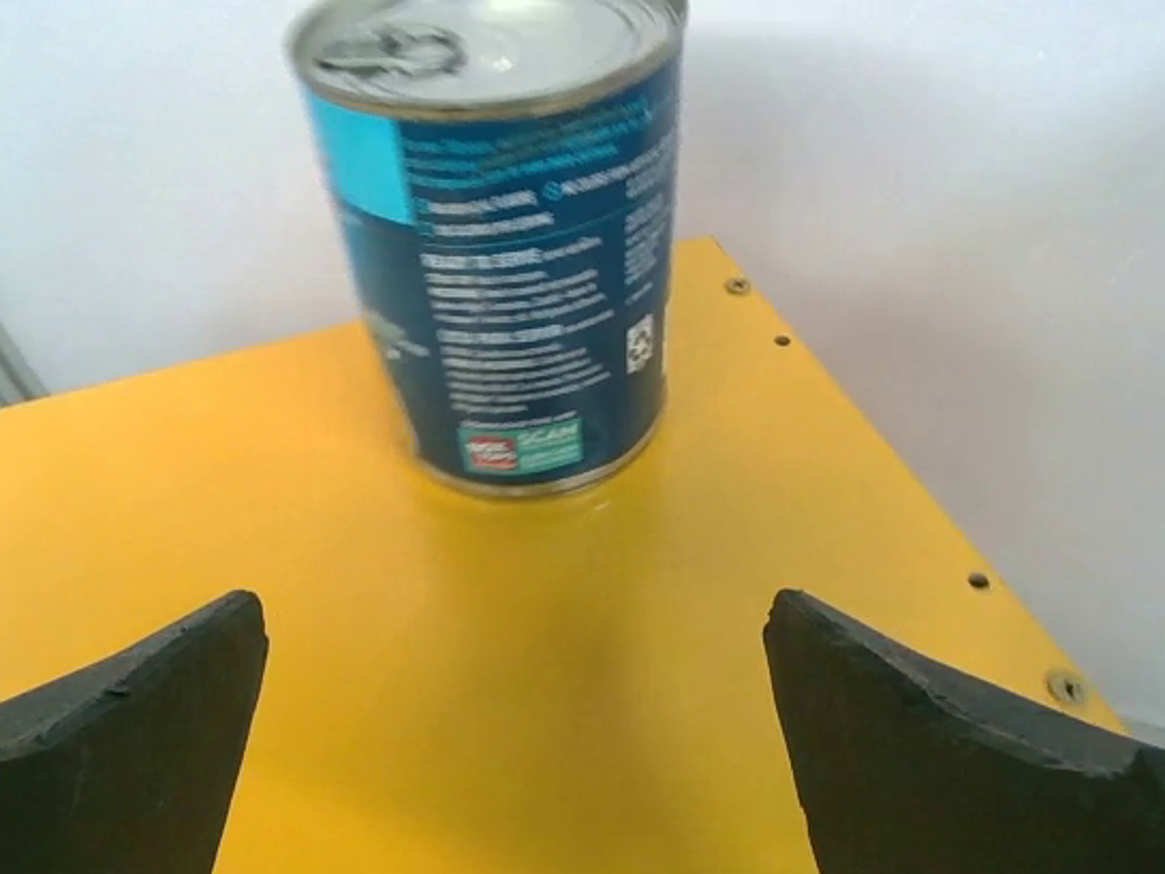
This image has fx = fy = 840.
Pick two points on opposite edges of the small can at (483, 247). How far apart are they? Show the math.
Physical span: about 7.4 cm
Edges: (349, 247), (670, 247)
Apparent span = 670 - 349 = 321 px
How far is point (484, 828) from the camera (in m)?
0.177
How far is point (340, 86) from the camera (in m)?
0.163
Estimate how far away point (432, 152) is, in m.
0.157
